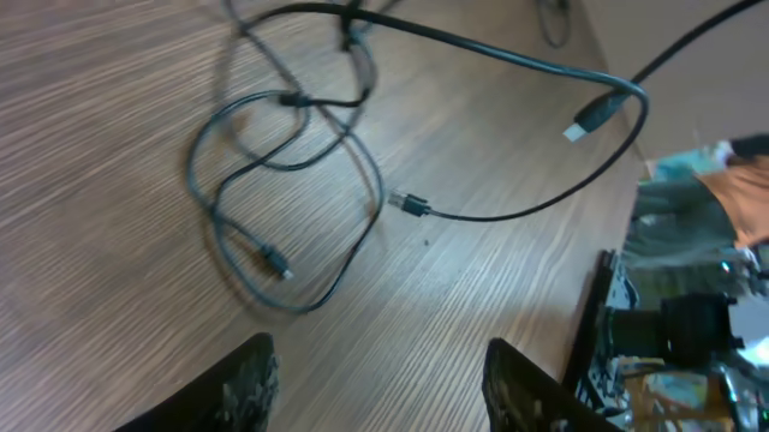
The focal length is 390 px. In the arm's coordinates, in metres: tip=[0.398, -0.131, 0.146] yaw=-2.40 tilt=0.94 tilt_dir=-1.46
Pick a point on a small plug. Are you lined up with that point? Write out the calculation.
Small plug: at (410, 203)
Spot straight below the gripper: (201, 331)
Error right in the picture ≈ 0.161 m
Error up in the picture ≈ 0.108 m
Picture right, in the arm's axes = (cos(yaw), sin(yaw)) = (cos(-2.40), sin(-2.40)) = (-0.737, -0.675)
Picture up, in the arm's axes = (-sin(yaw), cos(yaw)) = (0.675, -0.737)
Move = error right × picture right + error up × picture up = 0.161 × (-0.737, -0.675) + 0.108 × (0.675, -0.737) = (-0.046, -0.188) m
Goal = tip + move = (0.398, -0.131) + (-0.046, -0.188) = (0.352, -0.319) m
Length of the move = √((-0.046)² + (-0.188)²) = 0.194 m
Lined up (within 0.02 m)? 0.194 ≥ 0.02, so no
